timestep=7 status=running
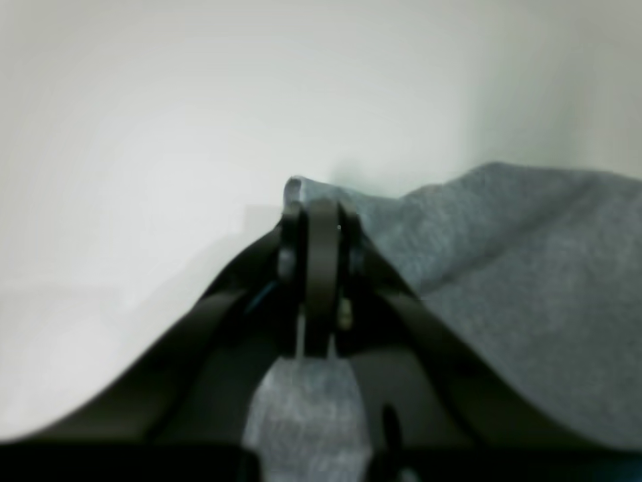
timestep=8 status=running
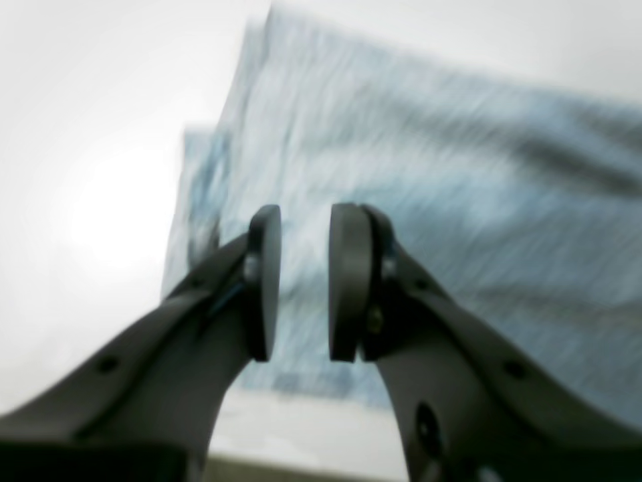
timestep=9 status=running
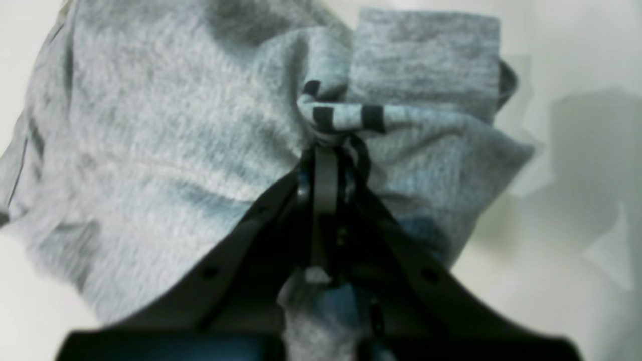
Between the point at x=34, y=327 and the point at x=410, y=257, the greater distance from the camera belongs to the point at x=34, y=327.
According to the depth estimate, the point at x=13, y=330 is 19.8 cm from the camera.
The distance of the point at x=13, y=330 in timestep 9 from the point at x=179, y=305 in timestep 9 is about 26.6 cm.
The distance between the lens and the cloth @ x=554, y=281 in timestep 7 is 17.0 cm.
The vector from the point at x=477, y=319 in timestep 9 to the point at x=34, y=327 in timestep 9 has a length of 27.9 cm.
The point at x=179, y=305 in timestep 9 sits 5.4 cm from the camera.
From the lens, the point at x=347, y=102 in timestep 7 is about 19.1 cm away.
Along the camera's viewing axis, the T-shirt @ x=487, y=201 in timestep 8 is 18.6 cm out.
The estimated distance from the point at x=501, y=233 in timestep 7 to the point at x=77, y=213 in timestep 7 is 19.8 cm.
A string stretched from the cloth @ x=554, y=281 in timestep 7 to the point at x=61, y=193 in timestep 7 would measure 23.4 cm.
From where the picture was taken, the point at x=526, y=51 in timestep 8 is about 17.5 cm away.
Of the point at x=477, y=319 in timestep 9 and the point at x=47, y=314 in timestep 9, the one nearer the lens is the point at x=477, y=319 in timestep 9.
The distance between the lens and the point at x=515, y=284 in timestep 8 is 18.9 cm.
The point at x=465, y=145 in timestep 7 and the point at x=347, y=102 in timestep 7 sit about 6.7 cm from each other.
